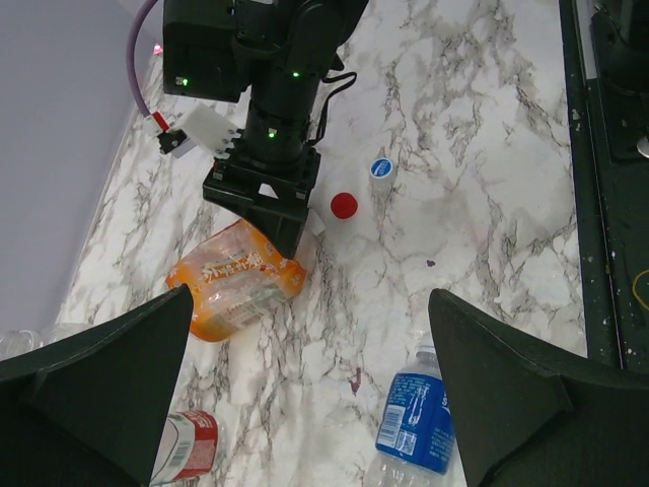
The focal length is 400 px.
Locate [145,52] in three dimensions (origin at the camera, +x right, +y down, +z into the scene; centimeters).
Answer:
(-37.6, -40.4, 81.1)

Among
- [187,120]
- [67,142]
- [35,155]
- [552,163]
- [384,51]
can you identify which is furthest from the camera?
[67,142]

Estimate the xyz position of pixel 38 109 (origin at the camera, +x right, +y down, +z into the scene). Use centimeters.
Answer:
(-45.4, -21.8, 61.4)

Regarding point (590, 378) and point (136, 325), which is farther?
point (136, 325)

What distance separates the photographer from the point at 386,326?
0.422m

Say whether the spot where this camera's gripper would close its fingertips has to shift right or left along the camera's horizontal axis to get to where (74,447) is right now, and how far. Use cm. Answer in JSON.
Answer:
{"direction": "left", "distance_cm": 4.5}

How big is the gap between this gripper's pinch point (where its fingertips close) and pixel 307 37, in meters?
0.205

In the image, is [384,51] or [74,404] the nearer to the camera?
[74,404]

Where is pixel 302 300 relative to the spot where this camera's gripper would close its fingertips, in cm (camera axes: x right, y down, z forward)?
(-2.3, 4.3, 32.1)

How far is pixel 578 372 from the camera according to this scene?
0.238ft

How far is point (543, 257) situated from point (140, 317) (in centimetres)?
38.4

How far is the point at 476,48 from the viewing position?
513 mm

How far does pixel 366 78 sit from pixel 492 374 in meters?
0.543

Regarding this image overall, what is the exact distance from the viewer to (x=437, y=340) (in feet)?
0.461

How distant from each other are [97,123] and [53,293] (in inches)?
12.19

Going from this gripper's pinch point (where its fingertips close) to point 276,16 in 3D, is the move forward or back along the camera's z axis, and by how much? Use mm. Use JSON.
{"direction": "forward", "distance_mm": 122}

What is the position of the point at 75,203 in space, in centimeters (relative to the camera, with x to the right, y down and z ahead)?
(-42.8, -7.6, 66.7)

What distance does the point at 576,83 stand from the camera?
0.443 m

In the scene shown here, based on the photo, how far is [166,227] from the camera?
604mm

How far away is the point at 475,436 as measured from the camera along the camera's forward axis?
105mm

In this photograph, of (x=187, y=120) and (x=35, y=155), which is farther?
(x=35, y=155)

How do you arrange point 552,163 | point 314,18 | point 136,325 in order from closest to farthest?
1. point 136,325
2. point 314,18
3. point 552,163

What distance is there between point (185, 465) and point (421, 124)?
1.517ft

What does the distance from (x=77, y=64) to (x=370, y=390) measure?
0.714 m

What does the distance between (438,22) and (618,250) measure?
0.387 m

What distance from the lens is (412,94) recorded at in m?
0.523

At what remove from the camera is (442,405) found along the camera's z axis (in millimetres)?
326
